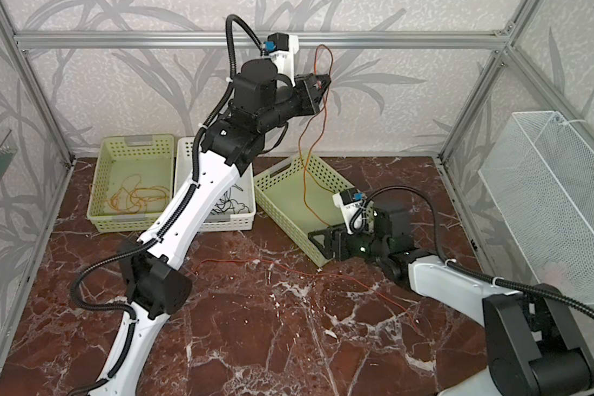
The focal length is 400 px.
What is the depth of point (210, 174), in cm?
60.1
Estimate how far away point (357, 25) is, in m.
0.96
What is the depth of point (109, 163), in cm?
120.1
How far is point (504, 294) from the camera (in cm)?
49.0
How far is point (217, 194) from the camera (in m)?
0.61
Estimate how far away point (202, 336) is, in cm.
88.1
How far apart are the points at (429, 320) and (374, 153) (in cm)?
56.3
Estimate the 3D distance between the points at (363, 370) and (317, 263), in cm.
25.7
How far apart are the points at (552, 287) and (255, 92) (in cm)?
45.8
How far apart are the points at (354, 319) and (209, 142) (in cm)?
56.0
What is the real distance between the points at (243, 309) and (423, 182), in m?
0.66
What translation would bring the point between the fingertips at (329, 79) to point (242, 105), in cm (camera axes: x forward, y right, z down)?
-13.6, -16.5, 7.9
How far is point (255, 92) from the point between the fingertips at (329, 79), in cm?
22.8
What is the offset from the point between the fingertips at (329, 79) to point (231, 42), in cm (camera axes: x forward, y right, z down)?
-16.3, -18.2, -0.8
